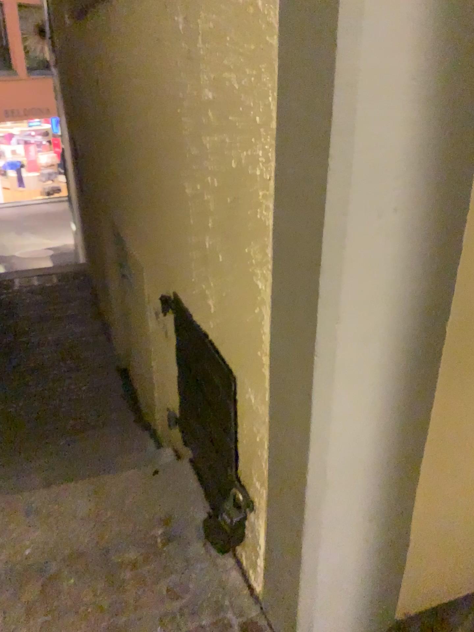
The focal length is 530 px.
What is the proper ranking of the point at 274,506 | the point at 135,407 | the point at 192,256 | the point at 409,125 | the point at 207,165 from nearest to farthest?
1. the point at 409,125
2. the point at 274,506
3. the point at 207,165
4. the point at 192,256
5. the point at 135,407

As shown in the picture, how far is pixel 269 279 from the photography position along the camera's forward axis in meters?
1.08

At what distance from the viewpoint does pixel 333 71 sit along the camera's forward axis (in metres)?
0.74

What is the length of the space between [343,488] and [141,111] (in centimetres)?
155

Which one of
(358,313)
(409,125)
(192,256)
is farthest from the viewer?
(192,256)

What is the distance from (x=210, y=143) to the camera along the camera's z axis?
129 cm

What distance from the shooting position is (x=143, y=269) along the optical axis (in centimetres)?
271

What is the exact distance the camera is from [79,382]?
433cm

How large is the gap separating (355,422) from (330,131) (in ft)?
1.78

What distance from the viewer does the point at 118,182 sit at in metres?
2.82

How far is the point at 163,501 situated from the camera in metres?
1.86

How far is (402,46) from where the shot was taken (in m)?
0.75

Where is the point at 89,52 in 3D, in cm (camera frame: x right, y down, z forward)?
(-91, -160, 327)

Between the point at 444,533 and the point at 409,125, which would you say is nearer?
the point at 409,125

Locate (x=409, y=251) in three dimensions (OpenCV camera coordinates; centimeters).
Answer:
(29, -10, 89)

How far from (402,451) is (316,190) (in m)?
0.60

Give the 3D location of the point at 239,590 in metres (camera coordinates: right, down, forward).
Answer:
(0.01, 0.81, 1.52)

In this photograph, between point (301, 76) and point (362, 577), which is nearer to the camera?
point (301, 76)

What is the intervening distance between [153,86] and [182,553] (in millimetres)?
1521

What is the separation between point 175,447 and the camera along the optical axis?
2498mm

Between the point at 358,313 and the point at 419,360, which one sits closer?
the point at 358,313

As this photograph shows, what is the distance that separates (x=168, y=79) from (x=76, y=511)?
1.46 m

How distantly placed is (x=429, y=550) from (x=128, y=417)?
2649 millimetres
